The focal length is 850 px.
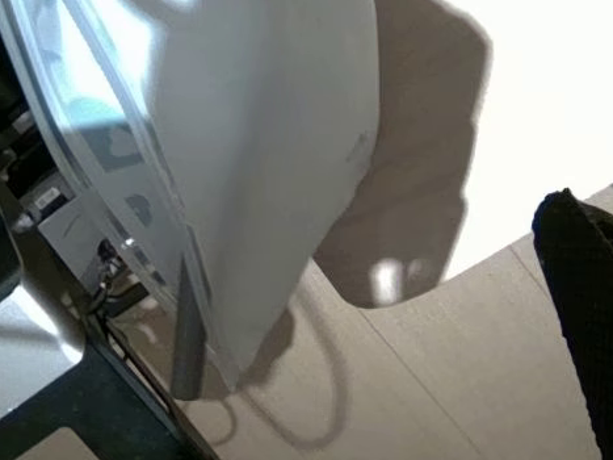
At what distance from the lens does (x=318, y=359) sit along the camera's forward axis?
3.839 ft

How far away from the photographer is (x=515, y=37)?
0.940 feet

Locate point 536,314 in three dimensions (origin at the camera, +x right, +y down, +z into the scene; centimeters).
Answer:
(28.6, 10.8, 115.7)

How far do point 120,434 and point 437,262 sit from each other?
21.9cm

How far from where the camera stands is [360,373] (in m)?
1.18

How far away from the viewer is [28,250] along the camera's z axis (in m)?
0.42

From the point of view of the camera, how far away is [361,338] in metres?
1.16

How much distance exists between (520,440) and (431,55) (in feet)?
3.36

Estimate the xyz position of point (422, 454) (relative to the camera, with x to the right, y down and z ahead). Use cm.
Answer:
(15.4, 30.9, 122.6)

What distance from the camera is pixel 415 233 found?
30.9cm

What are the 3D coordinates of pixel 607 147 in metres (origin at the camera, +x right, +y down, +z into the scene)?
(0.096, -0.027, 0.301)

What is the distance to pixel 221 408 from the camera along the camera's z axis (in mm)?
1200

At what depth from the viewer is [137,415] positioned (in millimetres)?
443

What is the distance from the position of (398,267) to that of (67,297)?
0.20 meters

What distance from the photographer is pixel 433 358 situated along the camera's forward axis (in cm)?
117.2
